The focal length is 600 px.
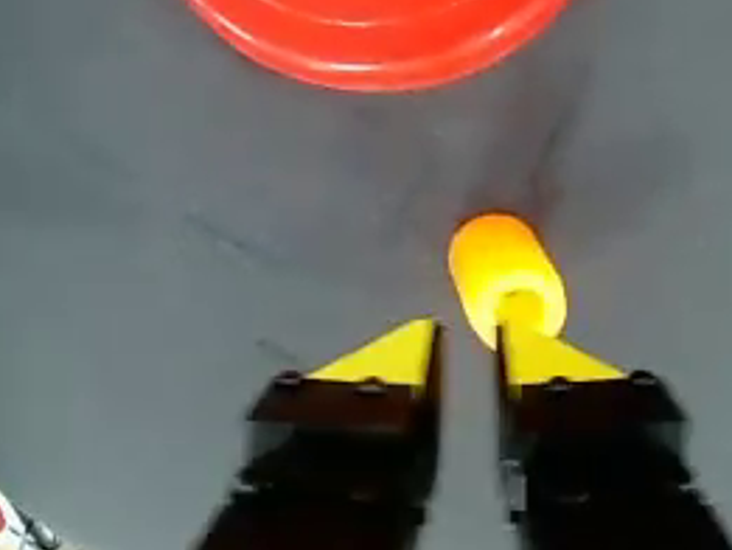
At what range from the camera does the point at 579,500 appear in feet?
0.235

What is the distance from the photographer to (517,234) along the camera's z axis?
181 millimetres

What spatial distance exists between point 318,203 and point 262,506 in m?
0.145

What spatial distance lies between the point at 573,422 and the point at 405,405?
0.96 inches

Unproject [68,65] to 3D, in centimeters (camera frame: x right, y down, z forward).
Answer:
(-12.4, -7.4, 20.9)

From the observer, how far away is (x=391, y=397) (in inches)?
3.54

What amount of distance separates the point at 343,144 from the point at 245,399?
0.111 meters

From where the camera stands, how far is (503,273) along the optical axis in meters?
0.146

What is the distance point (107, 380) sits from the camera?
0.804ft

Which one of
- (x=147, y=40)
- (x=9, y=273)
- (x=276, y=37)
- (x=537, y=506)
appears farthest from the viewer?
(x=9, y=273)

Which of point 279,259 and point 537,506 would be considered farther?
point 279,259

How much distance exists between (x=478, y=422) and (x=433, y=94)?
0.126 meters

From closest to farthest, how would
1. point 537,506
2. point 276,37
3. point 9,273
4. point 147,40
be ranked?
point 537,506
point 276,37
point 147,40
point 9,273

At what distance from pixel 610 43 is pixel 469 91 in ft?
0.176

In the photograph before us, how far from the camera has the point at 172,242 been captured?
22.2cm

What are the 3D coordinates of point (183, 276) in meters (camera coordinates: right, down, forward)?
(-0.071, 0.004, 0.225)

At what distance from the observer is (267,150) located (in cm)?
20.7

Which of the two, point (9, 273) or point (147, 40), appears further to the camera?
point (9, 273)

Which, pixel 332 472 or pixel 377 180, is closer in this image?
pixel 332 472

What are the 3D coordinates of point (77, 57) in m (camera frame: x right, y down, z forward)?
(-0.120, -0.077, 0.207)

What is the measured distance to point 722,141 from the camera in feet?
0.616

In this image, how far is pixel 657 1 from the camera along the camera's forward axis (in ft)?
0.579

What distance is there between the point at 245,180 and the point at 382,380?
0.435ft
